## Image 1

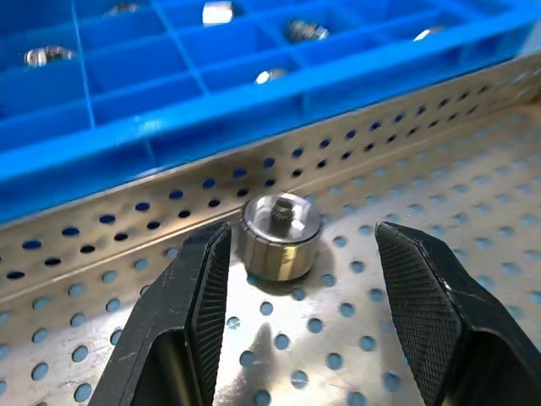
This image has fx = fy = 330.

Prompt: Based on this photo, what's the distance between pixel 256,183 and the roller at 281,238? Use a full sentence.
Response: The straight-line distance between pixel 256,183 and the roller at 281,238 is 0.041 m.

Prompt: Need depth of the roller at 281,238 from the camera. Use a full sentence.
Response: From the viewpoint of this photo, the roller at 281,238 is 0.128 m away.

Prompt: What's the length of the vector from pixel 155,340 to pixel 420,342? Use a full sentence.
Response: Measured in 3D, the distance from pixel 155,340 to pixel 420,342 is 0.057 m.

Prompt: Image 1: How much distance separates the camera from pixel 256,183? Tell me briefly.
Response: Pixel 256,183 appears at a camera distance of 0.161 m.

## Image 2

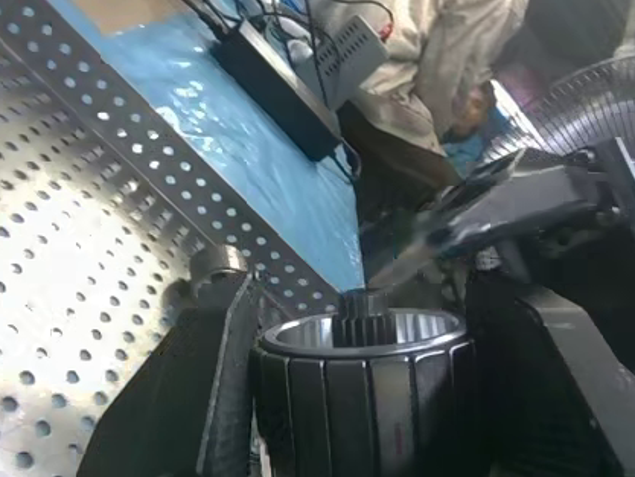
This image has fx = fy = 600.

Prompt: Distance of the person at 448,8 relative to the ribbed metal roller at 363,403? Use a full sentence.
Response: In the real scene, the ribbed metal roller at 363,403 and the person at 448,8 are separated by 1.373 m, point to point.

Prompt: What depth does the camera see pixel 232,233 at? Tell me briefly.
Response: Along the camera's viewing axis, pixel 232,233 is 0.410 m out.

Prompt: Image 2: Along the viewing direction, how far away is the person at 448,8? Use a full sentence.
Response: The estimated depth of the person at 448,8 from the camera is 1.317 m.

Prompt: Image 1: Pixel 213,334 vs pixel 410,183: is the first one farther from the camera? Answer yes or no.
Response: no

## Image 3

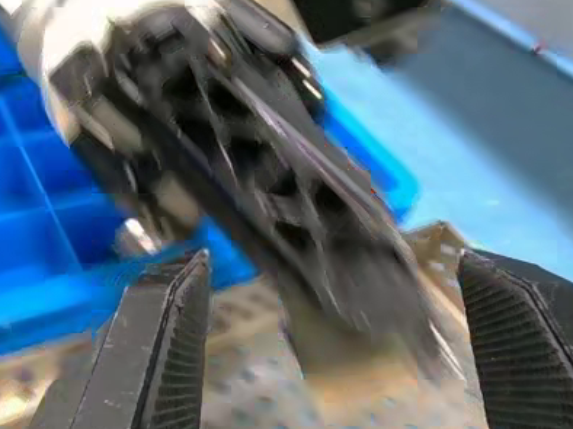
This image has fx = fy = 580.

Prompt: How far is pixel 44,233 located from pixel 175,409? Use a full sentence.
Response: Measured in 3D, the distance from pixel 44,233 to pixel 175,409 is 0.205 m.

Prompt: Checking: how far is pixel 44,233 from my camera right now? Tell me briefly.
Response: The camera sees pixel 44,233 at a depth of 0.254 m.

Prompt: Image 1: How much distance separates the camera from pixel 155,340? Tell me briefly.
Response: Along the camera's viewing axis, pixel 155,340 is 0.058 m out.

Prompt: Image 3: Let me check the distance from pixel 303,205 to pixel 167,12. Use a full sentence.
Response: The segment joining pixel 303,205 and pixel 167,12 has a length of 0.058 m.

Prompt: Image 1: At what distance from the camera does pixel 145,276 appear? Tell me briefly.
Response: Measured from the camera, pixel 145,276 is 0.144 m away.

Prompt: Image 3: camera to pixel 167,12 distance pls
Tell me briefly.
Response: Pixel 167,12 sits 0.126 m from the camera.

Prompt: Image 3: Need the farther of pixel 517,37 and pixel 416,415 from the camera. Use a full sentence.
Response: Given pixel 517,37 and pixel 416,415, the farther one from the lens is pixel 517,37.

